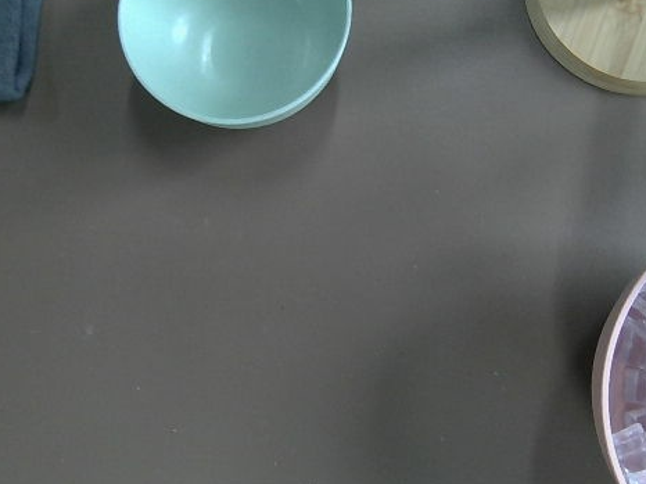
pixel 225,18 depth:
42.3 cm
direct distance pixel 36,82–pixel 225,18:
13.3 cm
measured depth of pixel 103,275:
42.0 cm
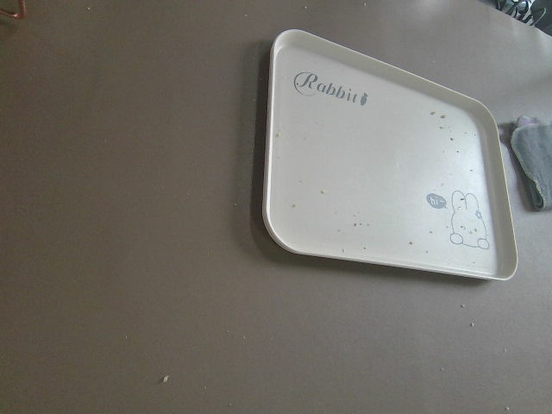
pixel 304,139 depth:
37.1 cm
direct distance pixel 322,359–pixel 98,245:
18.9 cm
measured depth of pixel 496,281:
43.4 cm
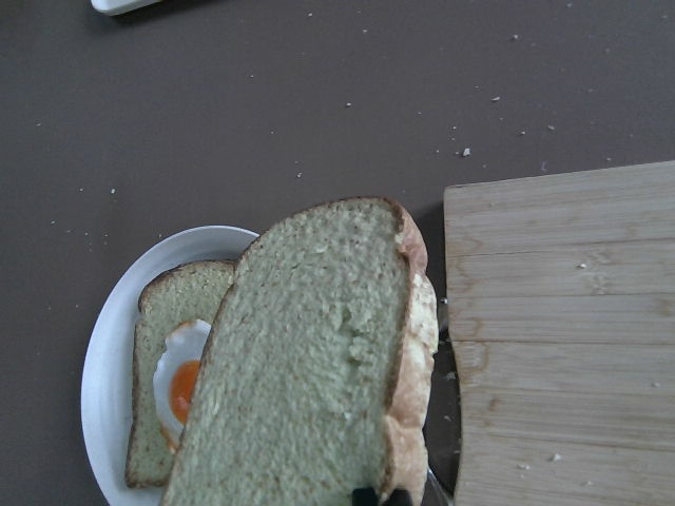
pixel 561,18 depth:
28.1 cm
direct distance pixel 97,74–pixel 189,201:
18.9 cm
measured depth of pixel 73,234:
42.3 cm
